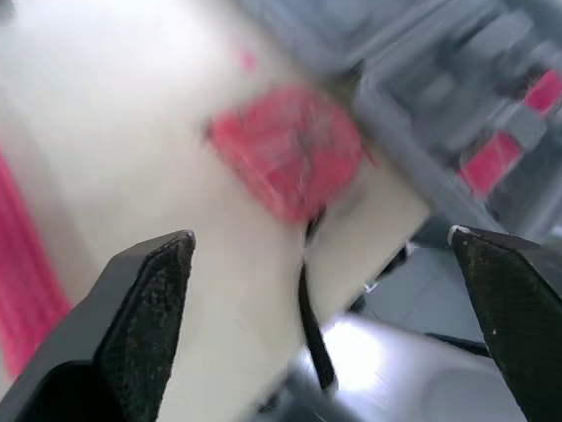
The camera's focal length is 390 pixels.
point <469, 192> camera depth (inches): 7
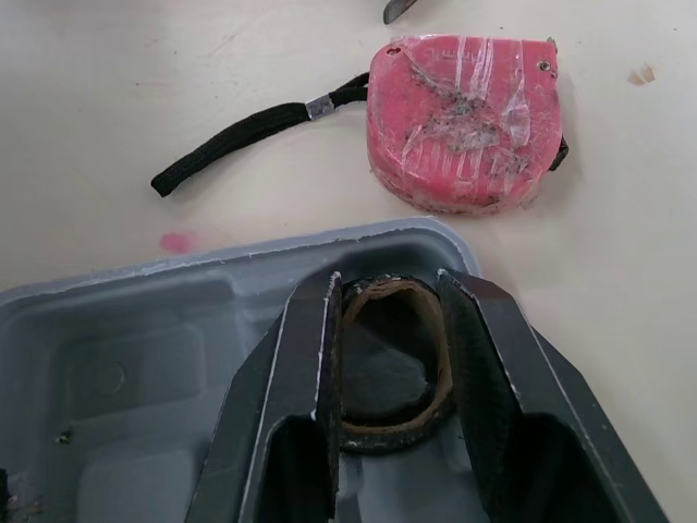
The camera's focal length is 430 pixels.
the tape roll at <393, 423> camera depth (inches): 4
